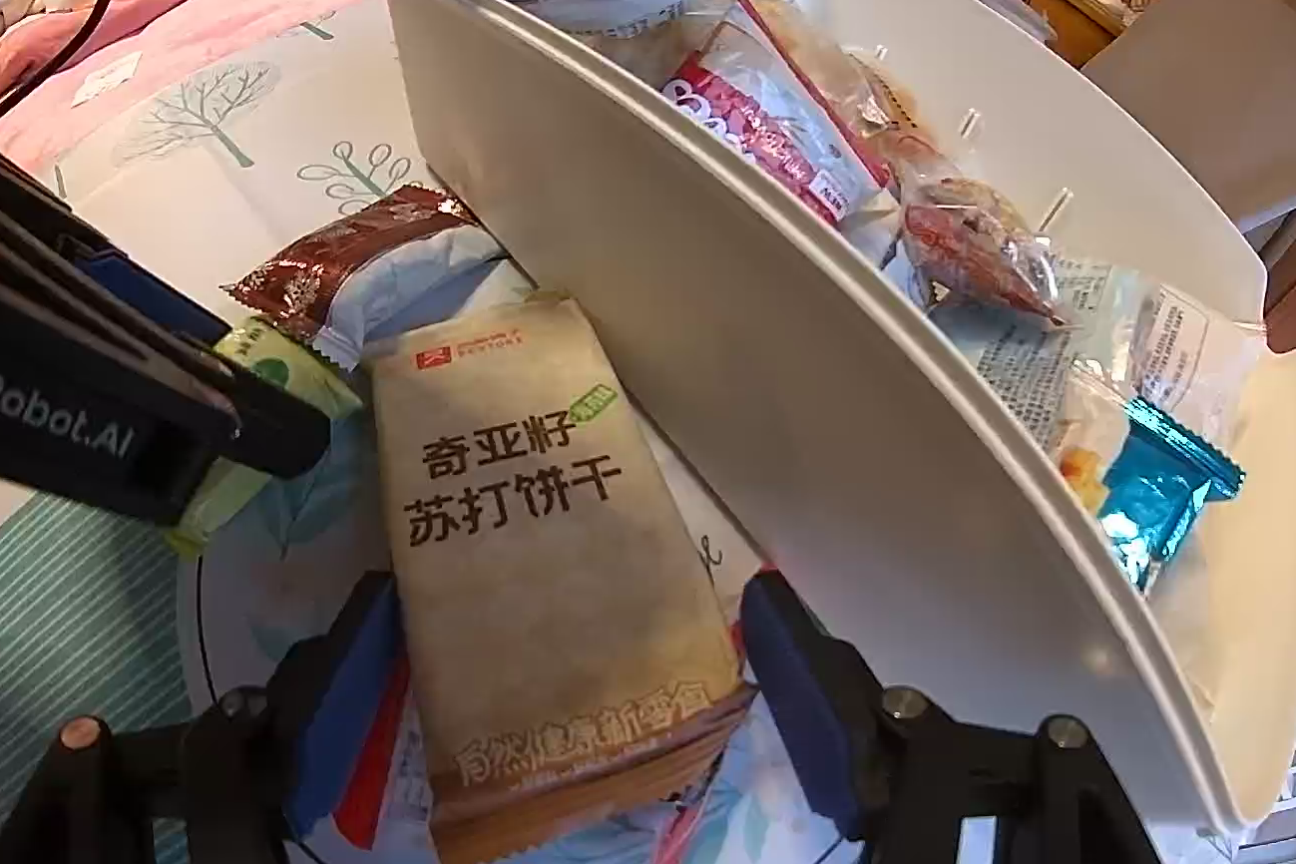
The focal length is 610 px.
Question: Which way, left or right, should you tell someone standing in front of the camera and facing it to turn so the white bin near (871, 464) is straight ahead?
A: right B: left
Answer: B

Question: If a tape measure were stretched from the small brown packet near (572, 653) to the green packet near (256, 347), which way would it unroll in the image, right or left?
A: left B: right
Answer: A

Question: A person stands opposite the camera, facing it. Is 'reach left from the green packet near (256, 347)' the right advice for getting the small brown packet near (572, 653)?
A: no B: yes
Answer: B

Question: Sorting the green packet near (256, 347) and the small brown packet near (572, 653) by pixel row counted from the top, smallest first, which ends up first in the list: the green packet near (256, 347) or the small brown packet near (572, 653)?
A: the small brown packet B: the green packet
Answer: B

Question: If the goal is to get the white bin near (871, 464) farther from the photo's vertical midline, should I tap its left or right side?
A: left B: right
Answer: A

